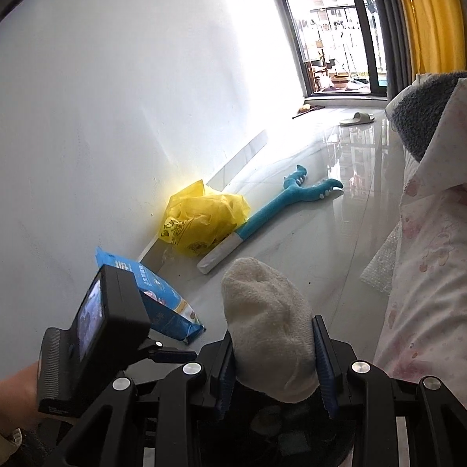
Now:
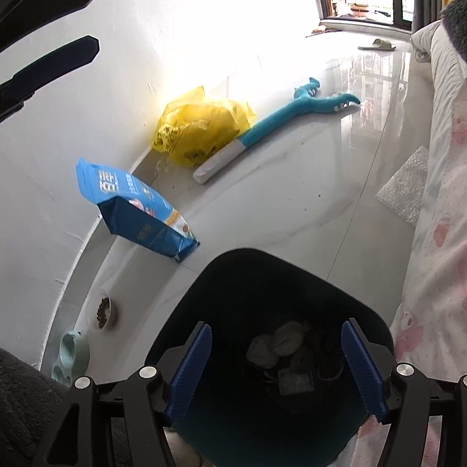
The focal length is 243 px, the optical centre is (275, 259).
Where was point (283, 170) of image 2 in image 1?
[277, 260]
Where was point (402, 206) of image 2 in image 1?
[384, 283]
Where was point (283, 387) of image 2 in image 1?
[283, 449]
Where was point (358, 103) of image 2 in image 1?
[341, 187]
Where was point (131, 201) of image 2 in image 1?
[145, 292]
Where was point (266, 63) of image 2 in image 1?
[258, 150]
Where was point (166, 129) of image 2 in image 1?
[172, 222]
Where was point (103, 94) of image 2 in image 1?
[114, 184]
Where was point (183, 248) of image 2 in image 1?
[191, 333]
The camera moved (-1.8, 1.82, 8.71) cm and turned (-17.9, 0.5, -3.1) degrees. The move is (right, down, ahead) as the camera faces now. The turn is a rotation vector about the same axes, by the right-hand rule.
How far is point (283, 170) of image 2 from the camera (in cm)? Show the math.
In image 1: (277, 260)
Lens distortion: too large to triangulate
Depth ≈ 66.4 cm
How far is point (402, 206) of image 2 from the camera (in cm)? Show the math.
In image 1: (384, 283)
Lens distortion: too large to triangulate
Depth ≈ 54.2 cm
